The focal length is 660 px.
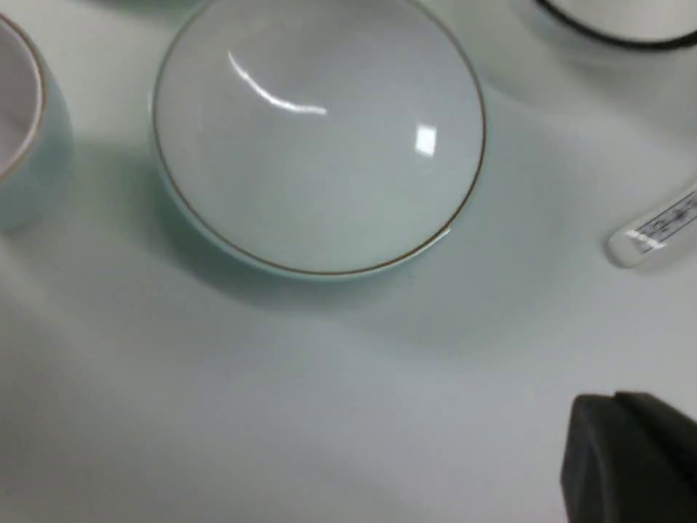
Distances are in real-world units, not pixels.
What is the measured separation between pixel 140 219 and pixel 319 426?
11.5cm

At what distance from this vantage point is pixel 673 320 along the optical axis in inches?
11.91

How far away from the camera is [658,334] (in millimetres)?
300

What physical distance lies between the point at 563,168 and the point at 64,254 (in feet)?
0.738

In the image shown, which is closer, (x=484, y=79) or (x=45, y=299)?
(x=45, y=299)

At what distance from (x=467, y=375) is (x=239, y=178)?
0.429 ft

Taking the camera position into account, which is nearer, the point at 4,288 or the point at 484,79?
the point at 4,288

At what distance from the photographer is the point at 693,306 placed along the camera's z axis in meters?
0.305

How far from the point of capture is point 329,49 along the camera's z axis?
0.297 metres

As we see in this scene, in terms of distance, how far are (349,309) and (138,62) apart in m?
0.143

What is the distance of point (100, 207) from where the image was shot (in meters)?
0.278

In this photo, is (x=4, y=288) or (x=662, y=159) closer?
(x=4, y=288)

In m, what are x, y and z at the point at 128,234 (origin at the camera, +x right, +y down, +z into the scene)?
(-0.091, -0.011, 0.277)

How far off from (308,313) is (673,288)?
17.1 cm

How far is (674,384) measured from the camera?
296 mm

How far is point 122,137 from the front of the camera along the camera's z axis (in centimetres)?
28.5

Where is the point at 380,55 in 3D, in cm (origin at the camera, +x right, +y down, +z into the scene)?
(1.5, -9.3, 29.9)

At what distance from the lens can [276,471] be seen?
26.8cm

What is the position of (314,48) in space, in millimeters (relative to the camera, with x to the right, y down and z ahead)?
(-15, -95, 296)

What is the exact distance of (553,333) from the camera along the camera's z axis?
0.963 feet

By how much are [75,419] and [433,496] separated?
0.485 feet
